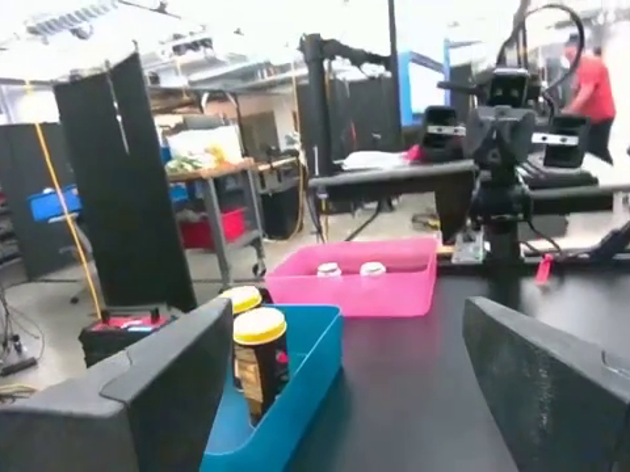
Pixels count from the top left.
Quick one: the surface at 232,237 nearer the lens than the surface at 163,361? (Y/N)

N

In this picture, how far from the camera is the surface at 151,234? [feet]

About 9.5 feet

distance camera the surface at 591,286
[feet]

About 2.0 feet

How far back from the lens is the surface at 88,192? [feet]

About 10.3 feet

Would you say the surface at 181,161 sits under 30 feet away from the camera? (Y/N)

Y

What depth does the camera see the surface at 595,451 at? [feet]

About 0.2 feet

